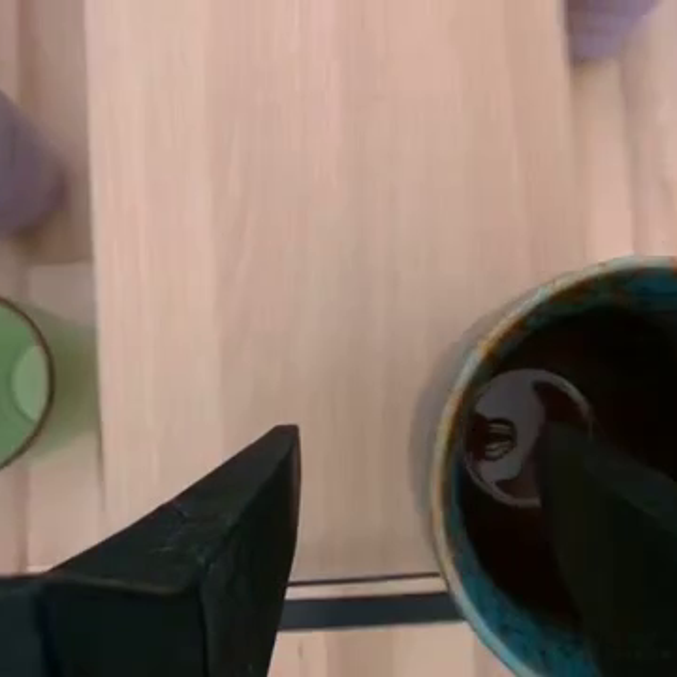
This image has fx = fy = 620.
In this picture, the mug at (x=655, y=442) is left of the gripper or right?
Right, as far as I can tell.
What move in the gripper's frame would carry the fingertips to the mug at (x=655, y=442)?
It's 0.082 meters to the right, 0.043 meters down and 0.078 meters forward in the gripper's frame.
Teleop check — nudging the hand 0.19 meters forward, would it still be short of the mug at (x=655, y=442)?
No
